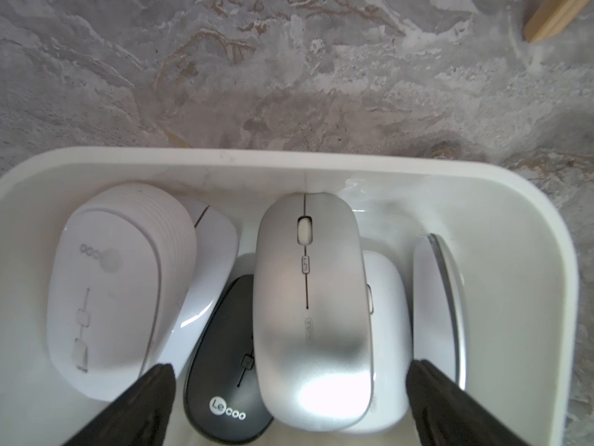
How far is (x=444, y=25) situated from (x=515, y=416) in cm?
20.0

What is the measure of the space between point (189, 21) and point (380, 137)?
13.2cm

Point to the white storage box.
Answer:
(248,158)

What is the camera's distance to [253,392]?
135 mm

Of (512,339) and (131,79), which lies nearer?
(512,339)

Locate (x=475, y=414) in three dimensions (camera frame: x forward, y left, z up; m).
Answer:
(0.066, -0.046, -0.047)

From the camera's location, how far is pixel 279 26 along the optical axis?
0.500 feet

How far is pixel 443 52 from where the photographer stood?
160mm

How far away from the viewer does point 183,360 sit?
12.9 centimetres

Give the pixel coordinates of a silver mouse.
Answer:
[311, 308]

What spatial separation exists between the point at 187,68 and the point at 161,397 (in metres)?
0.158

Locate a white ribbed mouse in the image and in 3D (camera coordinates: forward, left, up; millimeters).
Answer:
(112, 293), at (100, 75, -27)

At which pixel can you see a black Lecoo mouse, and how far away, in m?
[226, 386], 0.133 m

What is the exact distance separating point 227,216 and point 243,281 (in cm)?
3.8

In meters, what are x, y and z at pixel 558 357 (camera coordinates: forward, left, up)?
(0.102, -0.104, -0.050)

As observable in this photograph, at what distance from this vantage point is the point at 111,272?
100mm

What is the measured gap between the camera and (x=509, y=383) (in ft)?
0.381

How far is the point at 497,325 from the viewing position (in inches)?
4.80

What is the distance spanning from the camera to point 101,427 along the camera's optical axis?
6.1 centimetres

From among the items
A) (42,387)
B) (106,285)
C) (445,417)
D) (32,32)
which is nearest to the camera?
(445,417)

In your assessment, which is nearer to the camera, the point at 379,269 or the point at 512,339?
the point at 512,339
